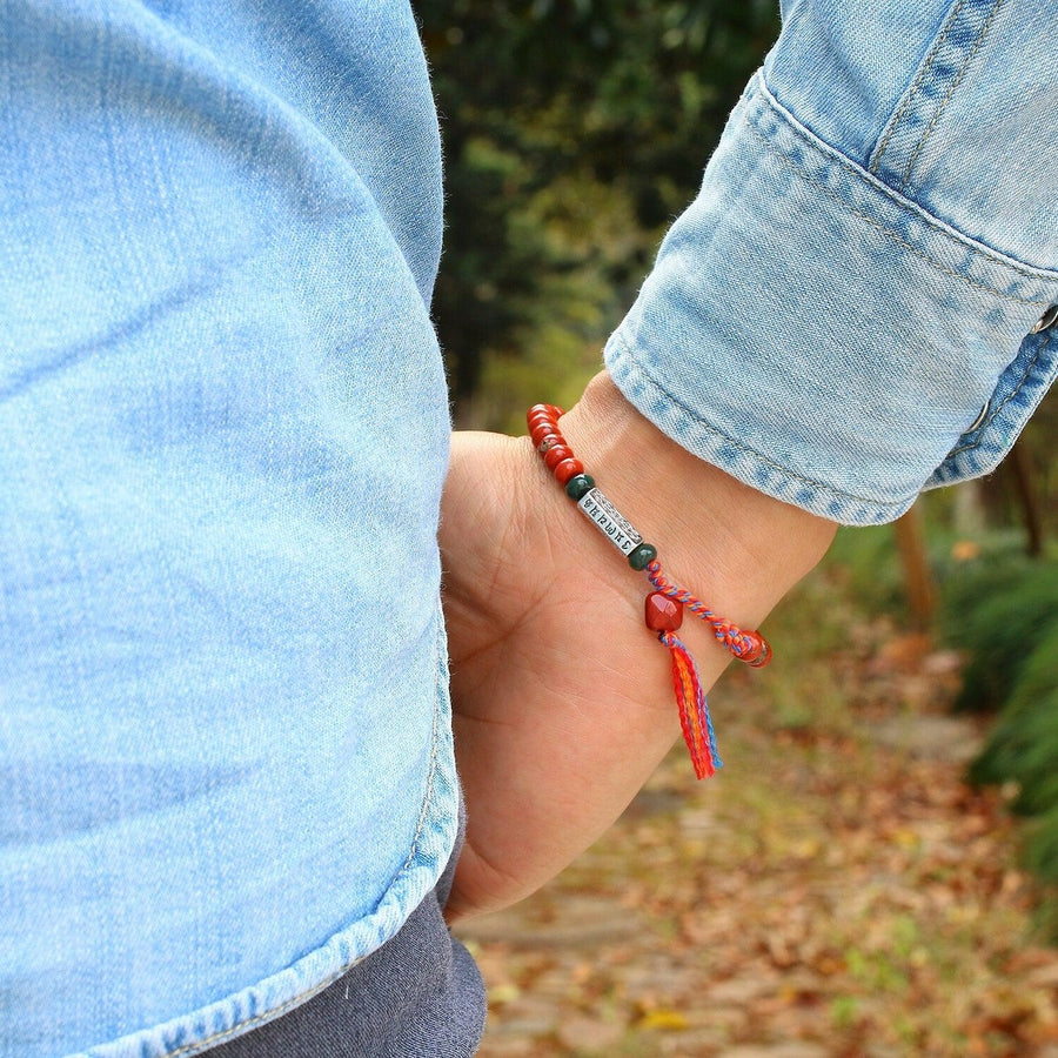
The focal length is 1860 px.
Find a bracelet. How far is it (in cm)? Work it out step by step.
Location: (656, 598)
Opposite edges: (540, 404), (720, 764)
Apparent size = √((720 - 540)² + (764 - 404)²) = 402 px
Physical size ≈ 9.3 cm
Distance = focal length × physical size / apparent size = 1860 × 9.3 / 402 = 43.0 cm
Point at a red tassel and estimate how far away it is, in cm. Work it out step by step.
Location: (692, 709)
Opposite edges: (671, 633), (710, 775)
Apparent size = √((710 - 671)² + (775 - 633)²) = 147 px
Physical size ≈ 3.4 cm
Distance = focal length × physical size / apparent size = 1860 × 3.4 / 147 = 43.0 cm
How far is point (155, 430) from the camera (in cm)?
33.3
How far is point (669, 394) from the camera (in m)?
0.410
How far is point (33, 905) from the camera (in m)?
0.320
